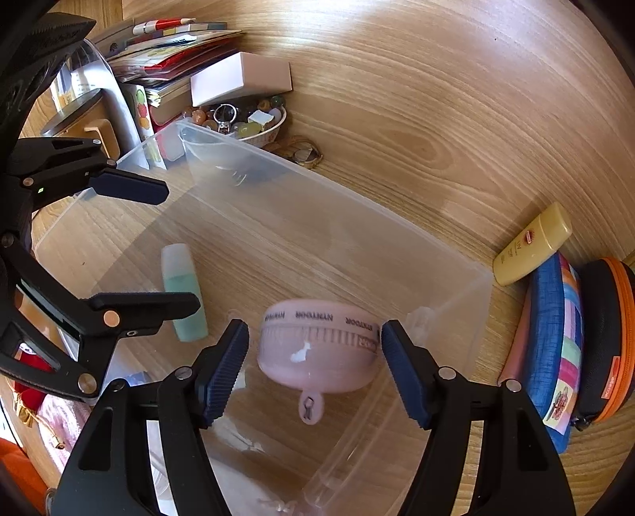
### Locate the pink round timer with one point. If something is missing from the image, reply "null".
column 320, row 349

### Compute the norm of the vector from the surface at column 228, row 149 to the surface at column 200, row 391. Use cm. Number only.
15.3

